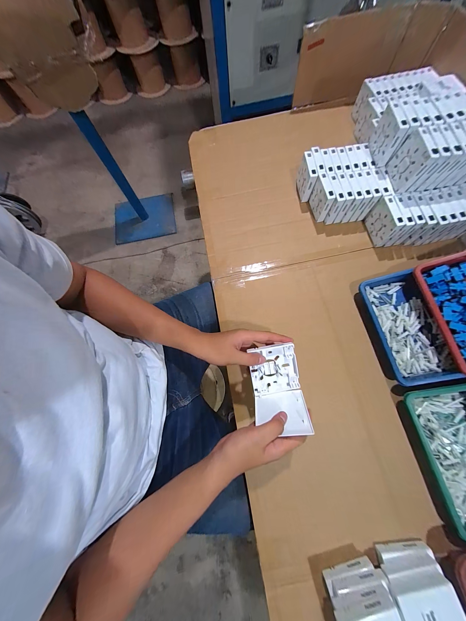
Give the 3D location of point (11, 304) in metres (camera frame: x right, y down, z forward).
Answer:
(-0.202, -0.006, 0.186)

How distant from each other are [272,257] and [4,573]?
600 mm

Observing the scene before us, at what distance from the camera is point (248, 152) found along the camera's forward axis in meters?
0.67

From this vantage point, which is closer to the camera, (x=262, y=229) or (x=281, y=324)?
(x=281, y=324)

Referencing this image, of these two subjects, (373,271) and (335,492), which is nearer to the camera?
(335,492)

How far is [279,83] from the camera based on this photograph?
1058mm

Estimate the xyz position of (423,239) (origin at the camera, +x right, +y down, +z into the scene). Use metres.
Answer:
(0.483, -0.179, 0.517)

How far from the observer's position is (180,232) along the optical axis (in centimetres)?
146.0

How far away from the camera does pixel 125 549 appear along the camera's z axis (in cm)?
27.1

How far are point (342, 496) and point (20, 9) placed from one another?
1.55 meters

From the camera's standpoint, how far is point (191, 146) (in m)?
0.71

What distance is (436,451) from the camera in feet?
1.29

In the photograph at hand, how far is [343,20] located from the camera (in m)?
0.57

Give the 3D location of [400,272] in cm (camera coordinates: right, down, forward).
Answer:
(37.8, -8.6, 46.1)

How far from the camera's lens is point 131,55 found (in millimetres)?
1685

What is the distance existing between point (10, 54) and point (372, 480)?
155.9 cm

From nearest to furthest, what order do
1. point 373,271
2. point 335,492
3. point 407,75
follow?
point 335,492, point 373,271, point 407,75

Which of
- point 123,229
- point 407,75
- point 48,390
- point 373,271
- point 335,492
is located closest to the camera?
point 48,390

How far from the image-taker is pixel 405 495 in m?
0.38

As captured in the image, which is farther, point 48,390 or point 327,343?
point 327,343

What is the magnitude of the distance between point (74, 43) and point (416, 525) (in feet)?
5.24

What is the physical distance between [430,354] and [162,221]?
160.9cm

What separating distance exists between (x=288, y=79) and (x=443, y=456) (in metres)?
1.59
